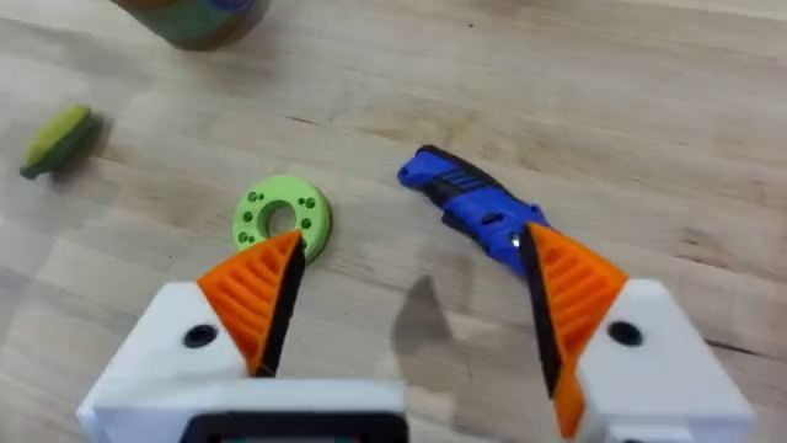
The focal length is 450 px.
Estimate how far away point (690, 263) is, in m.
0.361
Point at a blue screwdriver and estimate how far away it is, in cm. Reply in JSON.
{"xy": [474, 211], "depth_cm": 35.7}
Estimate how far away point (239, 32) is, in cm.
49.9
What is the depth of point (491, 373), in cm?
36.6
